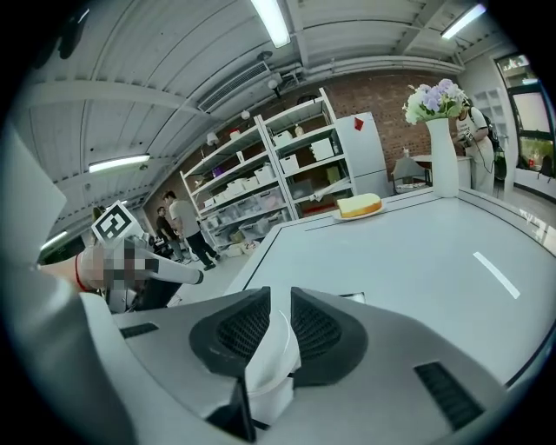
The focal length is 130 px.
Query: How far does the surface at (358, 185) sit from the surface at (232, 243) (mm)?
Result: Approx. 2548 millimeters
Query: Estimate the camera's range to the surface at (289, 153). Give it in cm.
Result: Approx. 226.0 centimeters
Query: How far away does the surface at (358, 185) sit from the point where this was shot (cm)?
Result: Approx. 167.2 centimeters
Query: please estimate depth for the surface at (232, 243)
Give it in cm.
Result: Approx. 267.2 centimeters
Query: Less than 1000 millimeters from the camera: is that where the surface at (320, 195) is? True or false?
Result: False
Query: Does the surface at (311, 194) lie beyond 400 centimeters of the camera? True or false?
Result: False
